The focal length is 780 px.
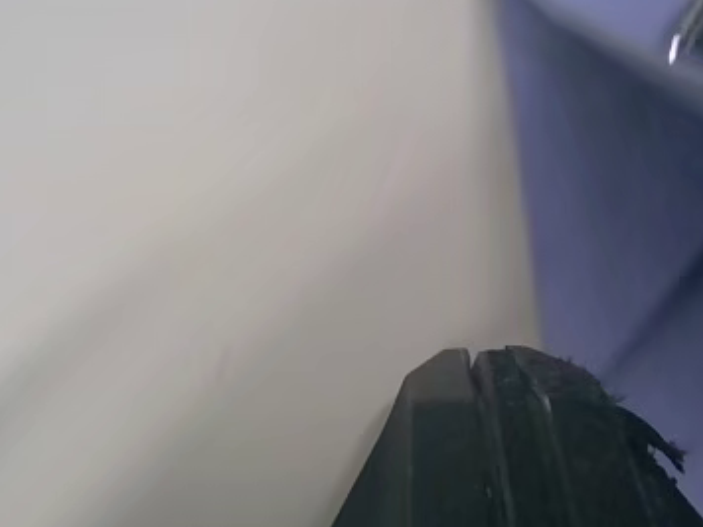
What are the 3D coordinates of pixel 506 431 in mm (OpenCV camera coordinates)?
(13, 15, 66)

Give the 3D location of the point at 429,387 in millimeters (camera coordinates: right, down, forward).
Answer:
(7, 12, 73)

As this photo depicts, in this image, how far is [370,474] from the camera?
0.226ft

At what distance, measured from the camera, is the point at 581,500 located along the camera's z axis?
0.198ft

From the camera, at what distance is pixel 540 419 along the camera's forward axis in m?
0.068

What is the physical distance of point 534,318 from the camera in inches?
4.06

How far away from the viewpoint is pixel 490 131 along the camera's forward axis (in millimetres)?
113

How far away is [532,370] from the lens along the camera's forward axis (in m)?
0.076

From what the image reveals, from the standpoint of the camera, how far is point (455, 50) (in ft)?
0.388

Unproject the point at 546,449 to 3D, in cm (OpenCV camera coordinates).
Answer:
(1.7, 1.6, 6.4)

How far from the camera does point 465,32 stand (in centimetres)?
11.8

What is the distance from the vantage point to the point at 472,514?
5.9cm
